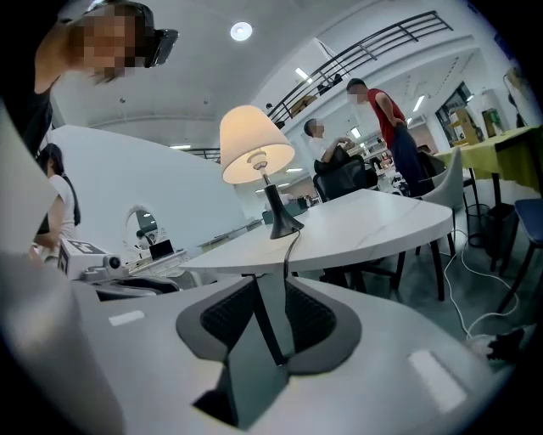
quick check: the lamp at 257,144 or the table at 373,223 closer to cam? table
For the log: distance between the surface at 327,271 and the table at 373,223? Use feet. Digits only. 0.7
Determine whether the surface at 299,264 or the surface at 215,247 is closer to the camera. surface at 299,264
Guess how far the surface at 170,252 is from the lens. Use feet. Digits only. 4.6
